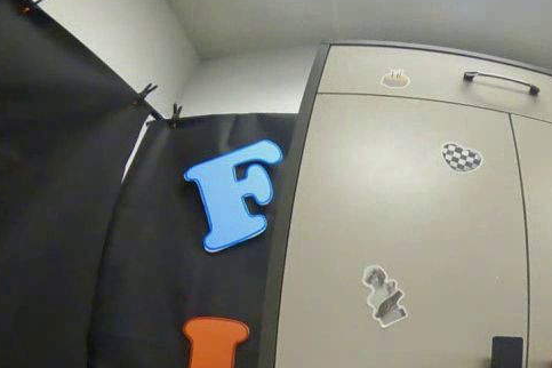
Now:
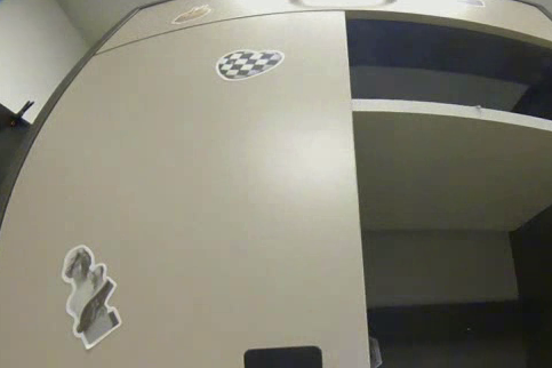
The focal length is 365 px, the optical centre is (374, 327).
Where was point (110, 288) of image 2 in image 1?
[400, 295]
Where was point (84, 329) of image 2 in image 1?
[380, 316]
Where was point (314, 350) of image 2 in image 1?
[521, 340]
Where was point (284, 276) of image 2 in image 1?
[496, 301]
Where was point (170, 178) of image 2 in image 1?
[434, 236]
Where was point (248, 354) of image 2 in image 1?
[494, 339]
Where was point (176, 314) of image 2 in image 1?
[443, 313]
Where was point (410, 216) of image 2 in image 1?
hidden
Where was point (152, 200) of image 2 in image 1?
[424, 247]
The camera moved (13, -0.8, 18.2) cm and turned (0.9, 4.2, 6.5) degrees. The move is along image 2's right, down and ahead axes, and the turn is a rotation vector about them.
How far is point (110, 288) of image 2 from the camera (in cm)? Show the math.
Same point in image 1: (400, 295)
Lens distortion: too large to triangulate
Depth ≈ 15.0 cm
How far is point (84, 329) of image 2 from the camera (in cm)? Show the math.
Same point in image 1: (380, 316)
Lens distortion: too large to triangulate
Depth ≈ 14.5 cm
